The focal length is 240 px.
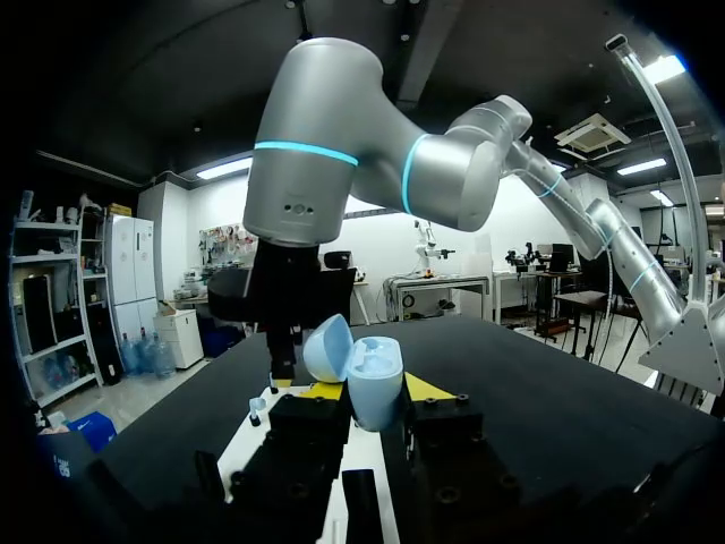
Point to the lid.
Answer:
(326, 348)

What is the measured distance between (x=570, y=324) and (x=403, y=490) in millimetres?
3441

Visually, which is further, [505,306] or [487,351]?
[505,306]

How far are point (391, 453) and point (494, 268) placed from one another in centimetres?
343.5

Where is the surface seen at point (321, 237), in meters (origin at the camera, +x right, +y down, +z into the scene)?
(-0.048, -0.040, 0.193)

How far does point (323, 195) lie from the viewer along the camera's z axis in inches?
6.84

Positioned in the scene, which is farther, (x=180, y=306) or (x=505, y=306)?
(x=505, y=306)

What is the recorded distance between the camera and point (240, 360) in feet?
1.419

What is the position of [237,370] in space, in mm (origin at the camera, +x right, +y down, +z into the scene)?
(-274, 163, 382)

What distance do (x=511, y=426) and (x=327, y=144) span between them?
315 millimetres

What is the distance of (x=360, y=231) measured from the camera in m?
3.036

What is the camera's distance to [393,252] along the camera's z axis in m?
3.065

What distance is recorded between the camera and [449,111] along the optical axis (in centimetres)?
256.7

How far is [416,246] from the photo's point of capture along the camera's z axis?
2.806 meters

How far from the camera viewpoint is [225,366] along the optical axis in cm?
39.5

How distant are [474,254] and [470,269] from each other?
0.683 ft

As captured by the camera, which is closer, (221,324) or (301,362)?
(301,362)

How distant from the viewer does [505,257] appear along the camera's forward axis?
2919 mm

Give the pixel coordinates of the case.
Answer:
(374,384)
